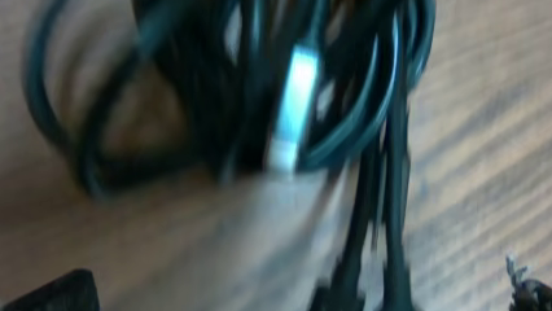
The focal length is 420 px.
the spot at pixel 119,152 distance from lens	13.0 cm
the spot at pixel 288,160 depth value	10.0 cm
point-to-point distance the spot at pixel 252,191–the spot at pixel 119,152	4.1 cm
